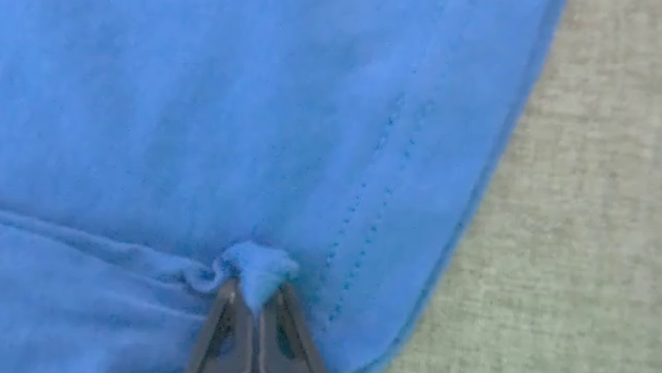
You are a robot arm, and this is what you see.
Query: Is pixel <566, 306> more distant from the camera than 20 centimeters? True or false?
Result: false
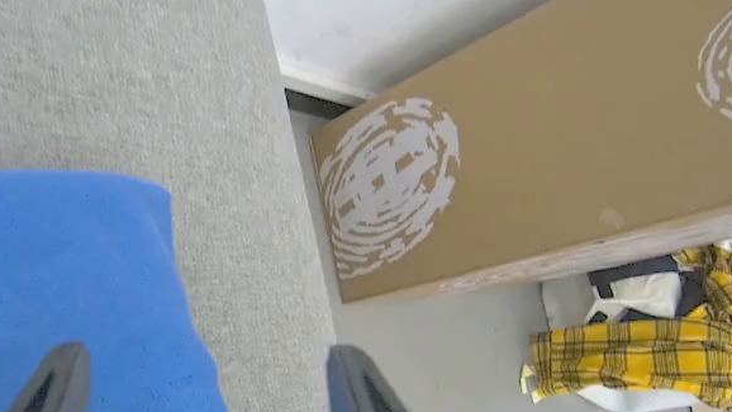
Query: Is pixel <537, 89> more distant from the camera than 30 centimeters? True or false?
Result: true
